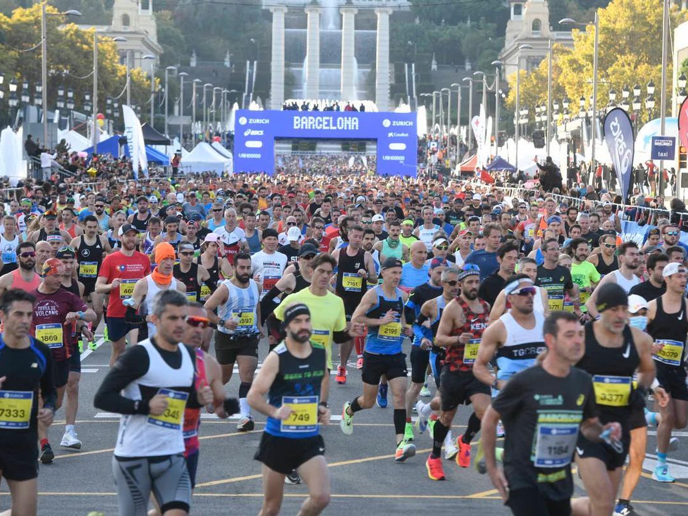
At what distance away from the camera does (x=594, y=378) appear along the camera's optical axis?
832 cm

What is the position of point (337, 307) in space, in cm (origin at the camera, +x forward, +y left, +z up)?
(1087, 5, -39)

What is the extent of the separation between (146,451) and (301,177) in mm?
56626

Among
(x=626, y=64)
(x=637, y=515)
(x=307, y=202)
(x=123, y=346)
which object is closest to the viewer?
(x=637, y=515)

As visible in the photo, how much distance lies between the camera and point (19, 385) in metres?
7.96

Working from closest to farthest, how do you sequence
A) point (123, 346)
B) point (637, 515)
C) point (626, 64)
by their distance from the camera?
point (637, 515) < point (123, 346) < point (626, 64)

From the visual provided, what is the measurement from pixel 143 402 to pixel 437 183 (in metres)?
46.3

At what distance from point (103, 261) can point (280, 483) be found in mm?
7373

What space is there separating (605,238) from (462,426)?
397 cm

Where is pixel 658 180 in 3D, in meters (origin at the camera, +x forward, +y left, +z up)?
(48.51, -10.95, 2.70)

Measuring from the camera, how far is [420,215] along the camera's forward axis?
26.5 metres

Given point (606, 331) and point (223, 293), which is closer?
point (606, 331)

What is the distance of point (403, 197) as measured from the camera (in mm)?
35470

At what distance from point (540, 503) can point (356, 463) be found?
4209 millimetres

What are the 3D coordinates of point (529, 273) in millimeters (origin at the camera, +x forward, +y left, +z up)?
(11626, -1544, -132)

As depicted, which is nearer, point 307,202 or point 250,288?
point 250,288

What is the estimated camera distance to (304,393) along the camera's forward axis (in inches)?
320

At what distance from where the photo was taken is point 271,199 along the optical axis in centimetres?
3198

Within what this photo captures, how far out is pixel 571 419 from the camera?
7.10 m

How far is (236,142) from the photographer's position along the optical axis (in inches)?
2542

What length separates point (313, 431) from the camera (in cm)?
811

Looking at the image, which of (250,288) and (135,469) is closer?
(135,469)

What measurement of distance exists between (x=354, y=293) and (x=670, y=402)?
577 centimetres
